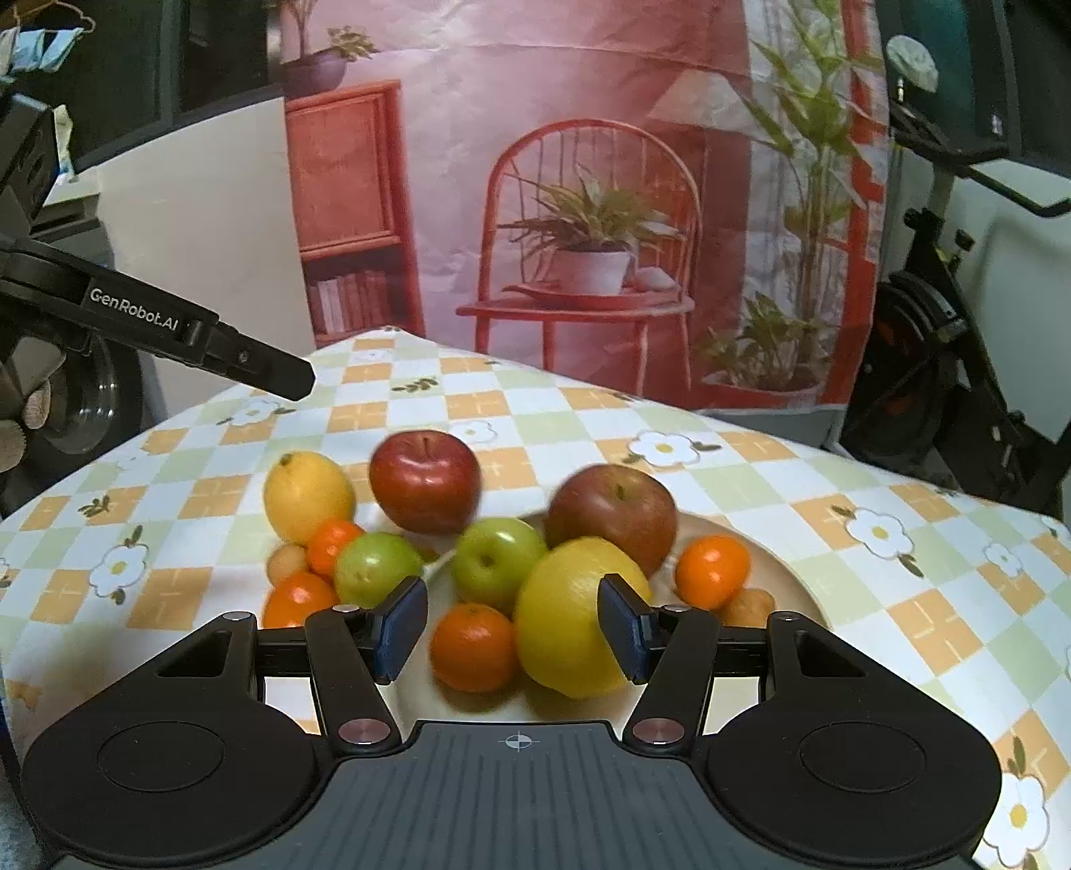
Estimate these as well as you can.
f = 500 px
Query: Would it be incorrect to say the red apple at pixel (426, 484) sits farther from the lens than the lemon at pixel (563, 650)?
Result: no
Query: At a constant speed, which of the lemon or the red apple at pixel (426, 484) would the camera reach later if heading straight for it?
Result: the red apple
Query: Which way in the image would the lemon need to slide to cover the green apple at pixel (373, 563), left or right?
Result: left
